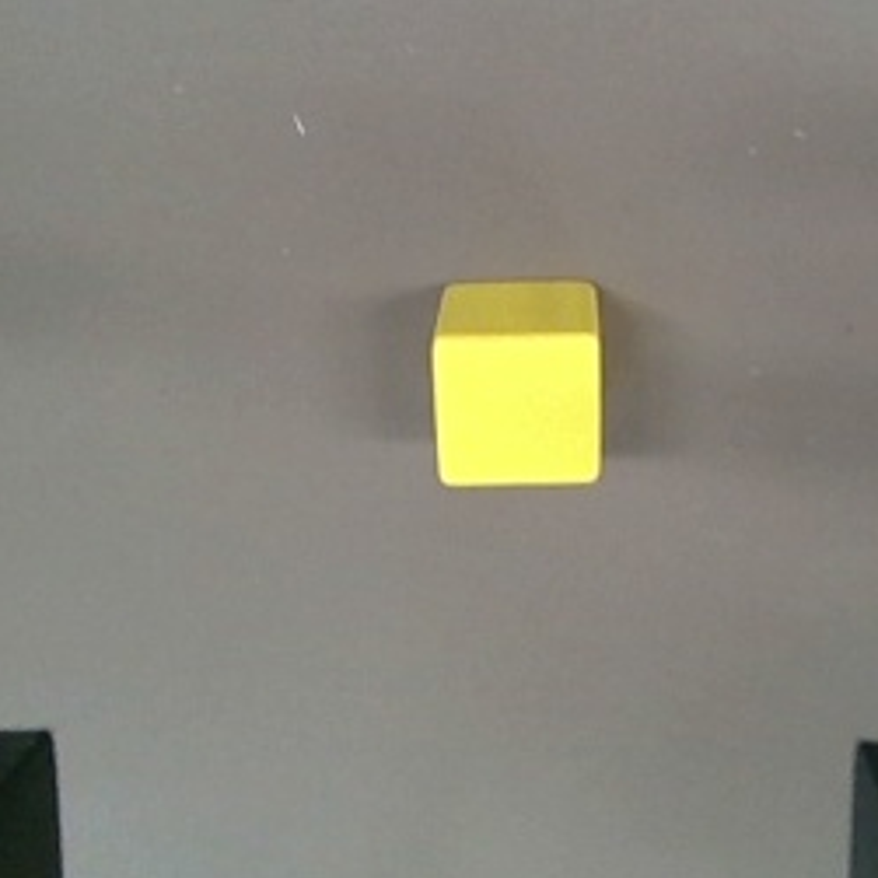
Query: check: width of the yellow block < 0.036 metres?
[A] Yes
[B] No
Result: B
